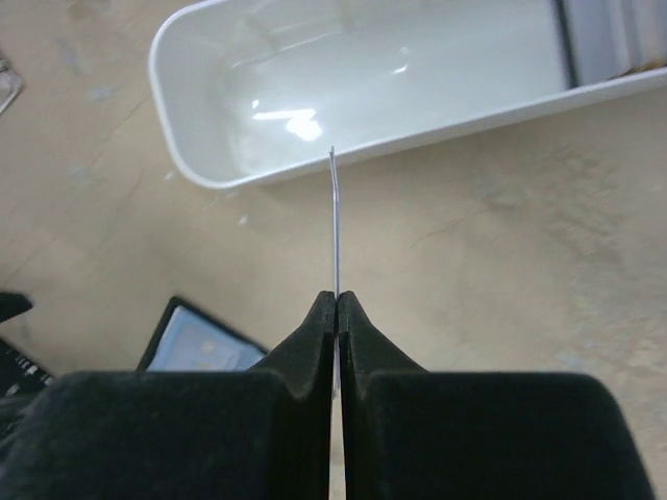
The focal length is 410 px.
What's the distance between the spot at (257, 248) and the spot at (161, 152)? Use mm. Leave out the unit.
110
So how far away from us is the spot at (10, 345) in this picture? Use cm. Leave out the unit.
38.1
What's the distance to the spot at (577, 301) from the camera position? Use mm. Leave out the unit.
300
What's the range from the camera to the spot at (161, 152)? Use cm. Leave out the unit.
32.8
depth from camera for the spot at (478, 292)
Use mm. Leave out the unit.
309
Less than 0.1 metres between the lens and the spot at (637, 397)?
Nope.
